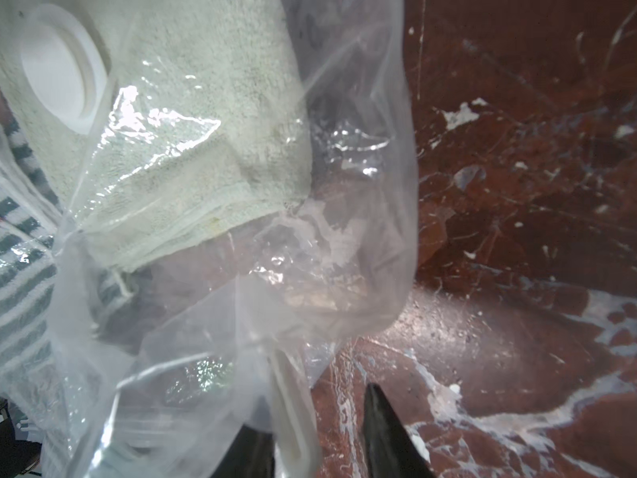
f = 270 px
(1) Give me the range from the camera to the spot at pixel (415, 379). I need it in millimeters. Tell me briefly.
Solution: About 144 mm.
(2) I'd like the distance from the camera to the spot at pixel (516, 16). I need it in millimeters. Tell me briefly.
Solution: Looks like 96 mm.
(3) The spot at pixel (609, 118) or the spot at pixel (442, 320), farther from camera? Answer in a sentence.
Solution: The spot at pixel (442, 320) is more distant.
